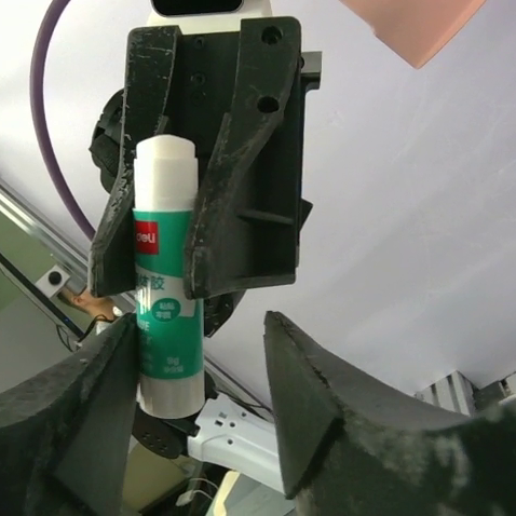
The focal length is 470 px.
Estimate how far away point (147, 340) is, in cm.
12.9
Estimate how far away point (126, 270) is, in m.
0.133
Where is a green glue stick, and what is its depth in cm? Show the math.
Pixel: (171, 315)
Opposite edges: (165, 135), (172, 418)
Size in the image = √((172 − 165)² + (418 − 135)²) = 283 px
Physical size ≈ 7.9 cm
Depth = focal length × physical size ÷ size in the image = 470 × 7.9 ÷ 283 = 13.1 cm
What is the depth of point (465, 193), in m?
0.597
